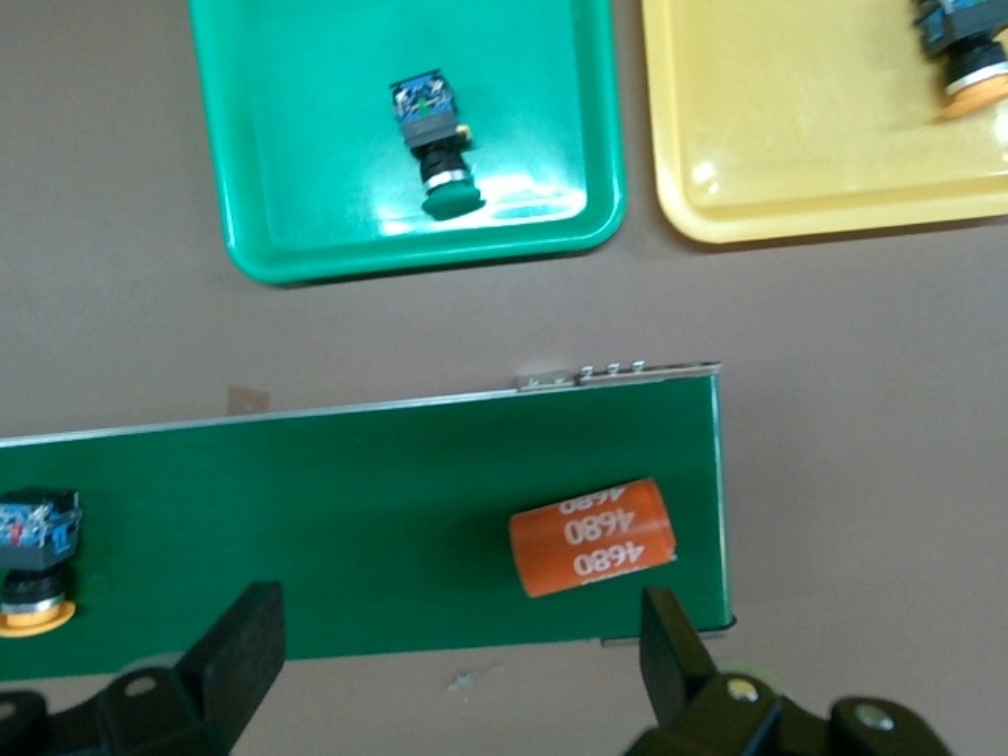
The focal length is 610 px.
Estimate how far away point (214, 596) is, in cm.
36.2
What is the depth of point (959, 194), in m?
0.364
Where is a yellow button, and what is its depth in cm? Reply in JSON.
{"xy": [30, 559], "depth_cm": 33.7}
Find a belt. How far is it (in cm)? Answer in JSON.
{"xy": [315, 522], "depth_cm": 35.4}
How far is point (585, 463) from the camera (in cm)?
34.6
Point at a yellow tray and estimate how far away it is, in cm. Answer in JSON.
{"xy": [786, 156], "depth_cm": 38.2}
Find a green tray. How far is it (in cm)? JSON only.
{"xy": [315, 237], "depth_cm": 40.4}
